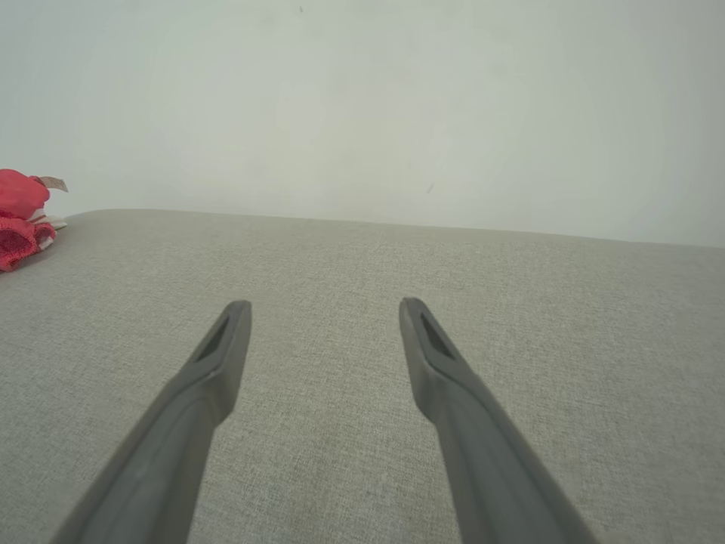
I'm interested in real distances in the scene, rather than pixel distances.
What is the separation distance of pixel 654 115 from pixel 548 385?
440 millimetres

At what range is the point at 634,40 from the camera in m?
0.45

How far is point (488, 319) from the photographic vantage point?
264mm

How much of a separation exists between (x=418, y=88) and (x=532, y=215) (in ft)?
0.80

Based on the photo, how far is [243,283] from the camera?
321 millimetres

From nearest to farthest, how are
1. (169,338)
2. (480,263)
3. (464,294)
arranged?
(169,338) < (464,294) < (480,263)

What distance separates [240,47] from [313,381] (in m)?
0.57

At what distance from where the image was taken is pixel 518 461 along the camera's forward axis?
6.1 cm

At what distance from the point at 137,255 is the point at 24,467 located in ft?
0.81

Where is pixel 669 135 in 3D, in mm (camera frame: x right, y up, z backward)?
(378, 168, -474)

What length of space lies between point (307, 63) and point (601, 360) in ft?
1.78

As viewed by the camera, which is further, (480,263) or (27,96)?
(27,96)

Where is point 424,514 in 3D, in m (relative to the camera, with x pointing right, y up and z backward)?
(0.028, -0.108, -0.156)

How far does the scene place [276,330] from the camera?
26.3 cm

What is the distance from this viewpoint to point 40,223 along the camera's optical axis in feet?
1.40

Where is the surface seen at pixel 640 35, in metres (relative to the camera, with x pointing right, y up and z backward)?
(0.319, 0.272, -0.443)

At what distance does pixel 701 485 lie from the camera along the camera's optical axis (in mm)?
161

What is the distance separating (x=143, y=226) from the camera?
1.574 feet

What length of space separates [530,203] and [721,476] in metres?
0.44

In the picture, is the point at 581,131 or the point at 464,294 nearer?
the point at 464,294

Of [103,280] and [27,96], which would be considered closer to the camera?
[103,280]

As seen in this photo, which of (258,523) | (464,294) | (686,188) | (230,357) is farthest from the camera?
(686,188)

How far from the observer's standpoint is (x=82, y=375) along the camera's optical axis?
0.24 m
